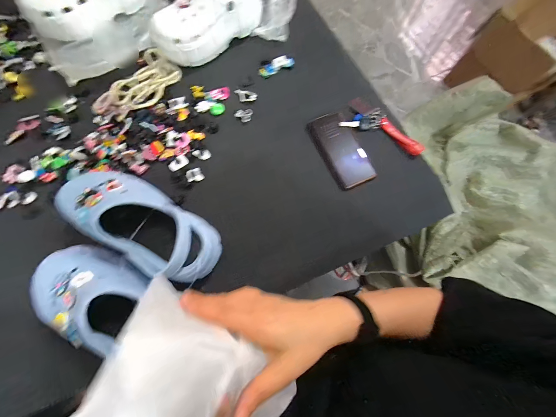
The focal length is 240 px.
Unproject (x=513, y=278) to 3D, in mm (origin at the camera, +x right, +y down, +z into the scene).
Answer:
(532, 159, 535)

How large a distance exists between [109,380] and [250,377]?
0.373 feet

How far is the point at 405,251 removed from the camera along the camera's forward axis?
0.666 meters

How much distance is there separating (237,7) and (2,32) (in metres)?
0.560

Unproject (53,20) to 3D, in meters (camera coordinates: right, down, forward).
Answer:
(-0.478, -0.402, 0.503)

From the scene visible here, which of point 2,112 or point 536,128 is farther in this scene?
point 536,128

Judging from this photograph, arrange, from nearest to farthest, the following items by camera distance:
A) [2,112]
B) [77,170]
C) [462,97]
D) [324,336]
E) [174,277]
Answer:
1. [324,336]
2. [174,277]
3. [77,170]
4. [2,112]
5. [462,97]

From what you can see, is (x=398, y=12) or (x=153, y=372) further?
(x=398, y=12)

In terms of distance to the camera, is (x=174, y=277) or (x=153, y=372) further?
(x=174, y=277)

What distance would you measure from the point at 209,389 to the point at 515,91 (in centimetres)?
234.6

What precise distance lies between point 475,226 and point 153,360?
2.897 feet

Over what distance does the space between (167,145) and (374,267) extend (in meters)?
0.708

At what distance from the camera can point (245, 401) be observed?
19.7 cm

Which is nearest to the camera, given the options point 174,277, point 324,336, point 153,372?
point 153,372

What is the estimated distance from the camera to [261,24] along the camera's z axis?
1.804 ft

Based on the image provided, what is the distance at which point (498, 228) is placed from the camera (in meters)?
0.666

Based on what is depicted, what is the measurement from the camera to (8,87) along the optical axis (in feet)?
1.685

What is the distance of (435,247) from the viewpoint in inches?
23.80

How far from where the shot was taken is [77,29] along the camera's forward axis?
0.525 m

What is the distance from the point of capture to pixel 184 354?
169 millimetres

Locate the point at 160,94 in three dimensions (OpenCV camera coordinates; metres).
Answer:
(-0.250, -0.244, 0.502)

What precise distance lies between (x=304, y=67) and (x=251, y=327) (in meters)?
0.550

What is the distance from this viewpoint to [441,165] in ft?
2.315
